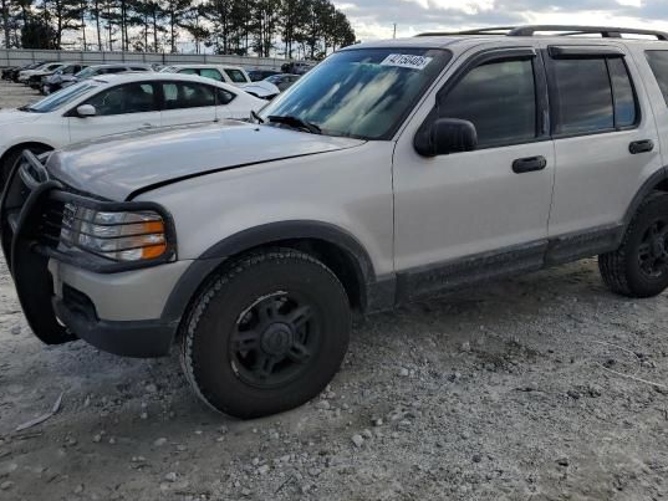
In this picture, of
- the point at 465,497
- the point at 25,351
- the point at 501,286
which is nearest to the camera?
the point at 465,497

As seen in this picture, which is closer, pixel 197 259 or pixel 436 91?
pixel 197 259

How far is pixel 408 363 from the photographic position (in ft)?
12.9

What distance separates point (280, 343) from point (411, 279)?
837 millimetres

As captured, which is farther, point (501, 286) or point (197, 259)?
point (501, 286)

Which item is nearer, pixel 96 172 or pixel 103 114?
pixel 96 172

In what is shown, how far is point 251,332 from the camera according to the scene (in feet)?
10.3

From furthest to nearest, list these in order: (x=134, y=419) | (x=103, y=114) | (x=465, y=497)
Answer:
1. (x=103, y=114)
2. (x=134, y=419)
3. (x=465, y=497)

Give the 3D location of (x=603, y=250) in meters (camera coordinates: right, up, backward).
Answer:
(1.86, 0.00, -4.49)

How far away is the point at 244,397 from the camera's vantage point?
10.5 ft

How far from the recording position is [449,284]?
12.3 ft

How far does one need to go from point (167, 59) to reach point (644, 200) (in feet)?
205

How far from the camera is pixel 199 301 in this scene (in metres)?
3.02

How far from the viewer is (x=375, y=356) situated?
4015 mm

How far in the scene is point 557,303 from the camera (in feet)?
16.1

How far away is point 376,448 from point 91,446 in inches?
52.2

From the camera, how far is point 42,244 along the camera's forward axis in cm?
323

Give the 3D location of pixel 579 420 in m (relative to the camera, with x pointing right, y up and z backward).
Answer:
(1.23, -0.85, -3.28)

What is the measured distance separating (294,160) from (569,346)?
2.23 meters

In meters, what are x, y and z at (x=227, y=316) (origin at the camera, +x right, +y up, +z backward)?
(-0.48, -0.30, -3.02)

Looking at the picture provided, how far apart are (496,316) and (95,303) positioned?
110 inches

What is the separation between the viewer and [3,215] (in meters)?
3.61

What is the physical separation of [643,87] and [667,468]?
2776 millimetres
